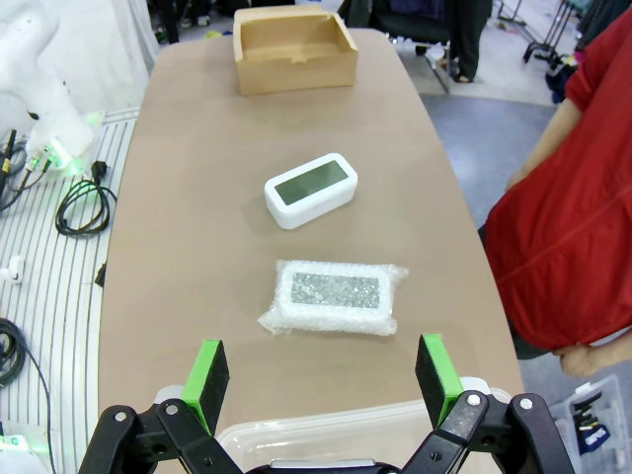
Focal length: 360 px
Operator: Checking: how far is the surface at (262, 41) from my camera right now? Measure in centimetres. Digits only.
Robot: 75.8
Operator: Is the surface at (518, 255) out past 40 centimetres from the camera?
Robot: Yes.
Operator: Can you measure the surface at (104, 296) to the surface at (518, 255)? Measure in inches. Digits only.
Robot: 28.2
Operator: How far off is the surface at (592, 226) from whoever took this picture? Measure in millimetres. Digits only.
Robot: 434
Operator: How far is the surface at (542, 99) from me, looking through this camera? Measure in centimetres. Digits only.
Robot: 227.6
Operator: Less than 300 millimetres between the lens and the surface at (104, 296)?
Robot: No.
